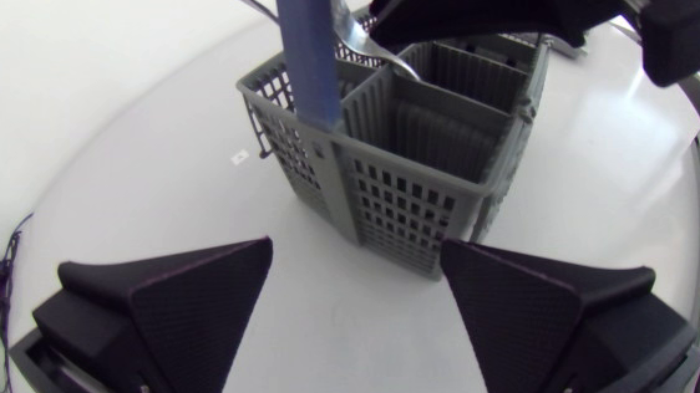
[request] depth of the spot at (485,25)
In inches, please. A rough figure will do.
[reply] approx. 3 in
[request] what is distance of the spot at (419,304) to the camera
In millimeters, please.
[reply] approx. 180 mm
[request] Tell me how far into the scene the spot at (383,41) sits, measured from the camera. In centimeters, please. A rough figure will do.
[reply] approx. 11 cm
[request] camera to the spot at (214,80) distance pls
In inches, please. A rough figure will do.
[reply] approx. 16 in
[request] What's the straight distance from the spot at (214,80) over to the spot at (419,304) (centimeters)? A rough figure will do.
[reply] approx. 44 cm
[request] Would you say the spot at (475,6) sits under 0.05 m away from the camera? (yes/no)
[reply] no
